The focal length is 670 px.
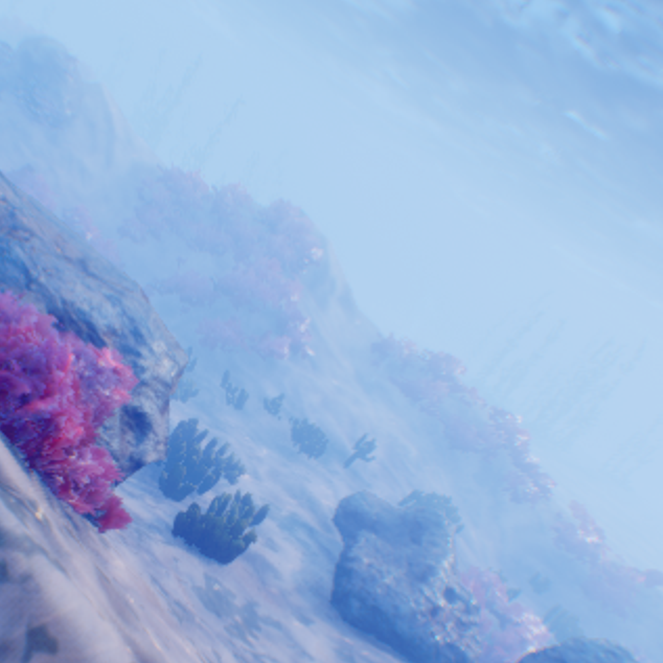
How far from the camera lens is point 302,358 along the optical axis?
22.0 meters

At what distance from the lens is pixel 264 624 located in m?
8.36

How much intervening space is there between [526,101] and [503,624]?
75.1 feet

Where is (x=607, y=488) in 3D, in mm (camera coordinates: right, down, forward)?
(18643, 11231, 49223)

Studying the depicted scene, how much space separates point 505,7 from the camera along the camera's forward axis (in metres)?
24.2

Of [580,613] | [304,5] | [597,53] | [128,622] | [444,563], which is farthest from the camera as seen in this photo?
[304,5]

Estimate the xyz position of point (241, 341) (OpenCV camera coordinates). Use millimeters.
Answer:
(-2871, 392, 21054)

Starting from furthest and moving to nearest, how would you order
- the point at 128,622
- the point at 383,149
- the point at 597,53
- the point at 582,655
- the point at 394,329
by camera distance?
the point at 383,149 > the point at 394,329 > the point at 597,53 > the point at 582,655 > the point at 128,622

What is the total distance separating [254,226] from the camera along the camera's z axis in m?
25.5

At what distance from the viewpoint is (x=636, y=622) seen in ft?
69.2

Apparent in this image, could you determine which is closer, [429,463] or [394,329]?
[429,463]

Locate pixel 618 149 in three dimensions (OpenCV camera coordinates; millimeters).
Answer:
(10737, -6624, 30576)

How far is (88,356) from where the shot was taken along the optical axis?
22.3 feet

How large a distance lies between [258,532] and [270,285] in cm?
1236

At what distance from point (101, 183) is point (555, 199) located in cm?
3251

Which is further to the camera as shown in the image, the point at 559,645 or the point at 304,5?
the point at 304,5

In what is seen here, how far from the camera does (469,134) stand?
4520 cm

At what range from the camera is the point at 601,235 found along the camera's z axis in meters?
49.5

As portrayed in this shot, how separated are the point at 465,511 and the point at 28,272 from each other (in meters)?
17.6

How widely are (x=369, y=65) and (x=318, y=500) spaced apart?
1347 inches

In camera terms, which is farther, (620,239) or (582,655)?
(620,239)

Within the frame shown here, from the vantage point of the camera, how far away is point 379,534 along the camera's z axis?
13.3m

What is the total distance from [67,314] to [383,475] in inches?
539
